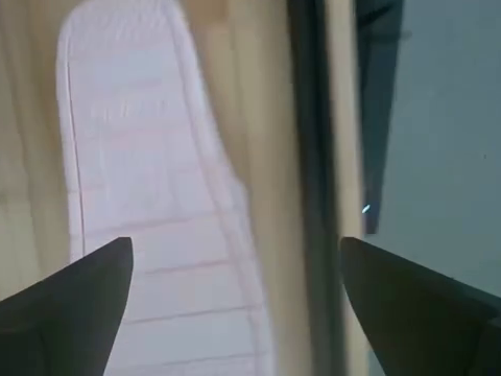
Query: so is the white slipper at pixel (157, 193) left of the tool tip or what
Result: yes
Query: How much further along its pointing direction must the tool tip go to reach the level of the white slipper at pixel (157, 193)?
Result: 73 mm
